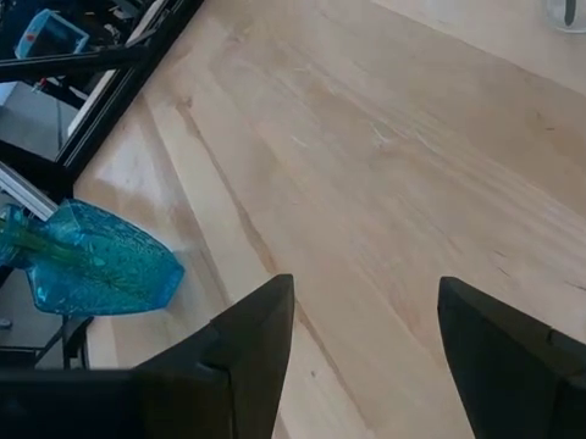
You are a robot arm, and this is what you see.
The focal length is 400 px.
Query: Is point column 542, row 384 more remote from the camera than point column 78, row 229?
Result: No
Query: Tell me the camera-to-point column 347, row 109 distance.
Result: 28.1 centimeters
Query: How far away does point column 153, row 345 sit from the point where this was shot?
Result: 33.9 centimeters
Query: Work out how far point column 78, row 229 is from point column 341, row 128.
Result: 19.4 centimeters
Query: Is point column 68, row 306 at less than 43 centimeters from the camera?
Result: Yes
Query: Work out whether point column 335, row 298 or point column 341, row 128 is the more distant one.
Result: Point column 341, row 128
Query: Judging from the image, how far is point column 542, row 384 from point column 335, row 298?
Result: 17.6 centimeters
